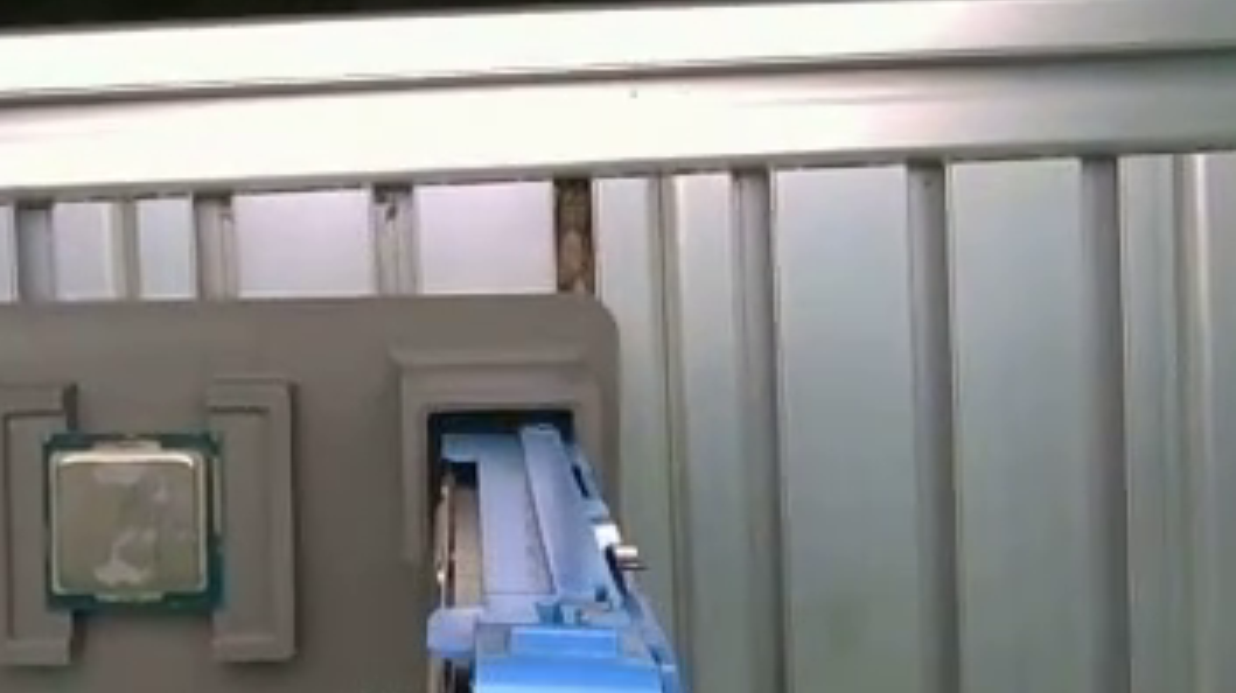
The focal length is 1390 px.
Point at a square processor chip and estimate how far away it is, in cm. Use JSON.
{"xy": [127, 519], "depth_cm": 28.7}
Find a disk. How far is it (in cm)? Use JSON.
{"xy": [537, 565], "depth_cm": 17.5}
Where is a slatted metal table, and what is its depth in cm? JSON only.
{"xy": [1101, 425], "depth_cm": 31.2}
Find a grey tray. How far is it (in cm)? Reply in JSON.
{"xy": [299, 369], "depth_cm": 29.8}
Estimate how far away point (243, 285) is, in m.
0.31
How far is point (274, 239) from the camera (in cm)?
30.6
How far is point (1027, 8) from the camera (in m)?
0.31
